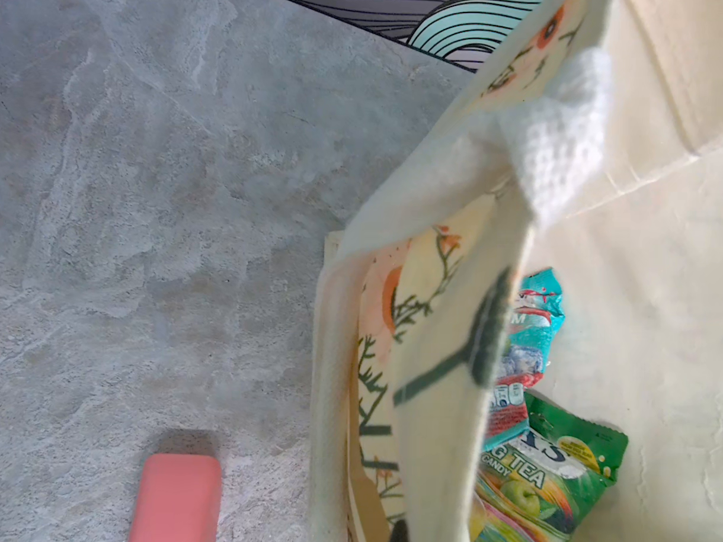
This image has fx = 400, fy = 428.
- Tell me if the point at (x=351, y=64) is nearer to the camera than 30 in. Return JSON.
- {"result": true}
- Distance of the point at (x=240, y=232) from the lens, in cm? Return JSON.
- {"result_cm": 36.3}
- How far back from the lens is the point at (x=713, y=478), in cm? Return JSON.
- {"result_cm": 20.3}
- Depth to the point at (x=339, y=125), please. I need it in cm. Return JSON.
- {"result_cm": 43.2}
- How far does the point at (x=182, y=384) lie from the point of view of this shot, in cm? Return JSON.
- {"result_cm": 30.7}
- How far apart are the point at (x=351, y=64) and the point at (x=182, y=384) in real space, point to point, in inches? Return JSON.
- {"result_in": 13.8}
